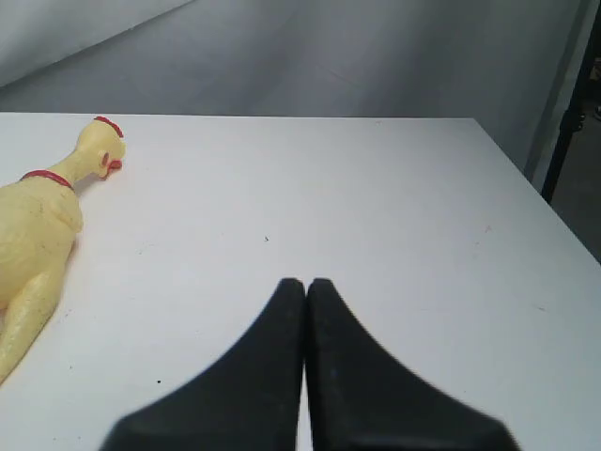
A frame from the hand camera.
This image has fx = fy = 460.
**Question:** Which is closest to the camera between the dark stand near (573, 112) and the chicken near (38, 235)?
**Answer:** The chicken.

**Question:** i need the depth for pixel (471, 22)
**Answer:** 31.8 inches.

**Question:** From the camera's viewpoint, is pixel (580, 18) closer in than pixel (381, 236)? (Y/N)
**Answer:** N.

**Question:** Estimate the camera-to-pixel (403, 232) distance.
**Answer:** 17.8 inches.

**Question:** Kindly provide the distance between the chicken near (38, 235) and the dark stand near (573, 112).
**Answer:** 34.7 inches.

